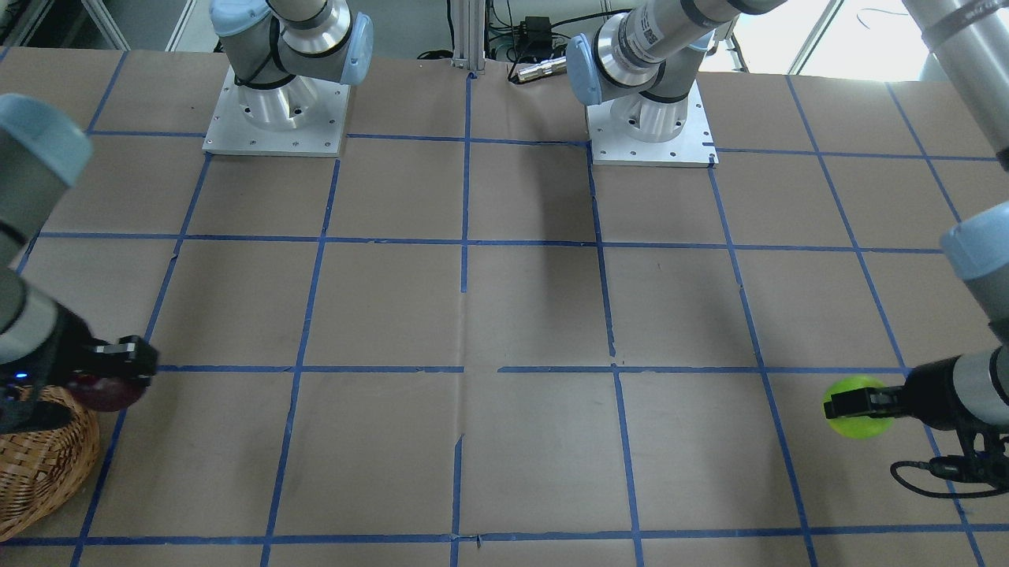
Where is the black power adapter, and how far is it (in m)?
(538, 28), 2.249 m
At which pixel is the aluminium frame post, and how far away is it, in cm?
(467, 16), 109.2 cm
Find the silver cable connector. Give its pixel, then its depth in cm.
(547, 68), 117.6 cm
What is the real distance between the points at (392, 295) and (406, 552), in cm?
38.9
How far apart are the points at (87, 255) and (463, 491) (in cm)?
74.1
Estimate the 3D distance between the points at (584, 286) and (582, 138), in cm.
34.1
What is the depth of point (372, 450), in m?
0.789
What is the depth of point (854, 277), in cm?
97.1
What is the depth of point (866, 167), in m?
1.103
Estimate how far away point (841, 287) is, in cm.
95.5
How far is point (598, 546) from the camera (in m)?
0.737
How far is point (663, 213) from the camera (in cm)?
102.7
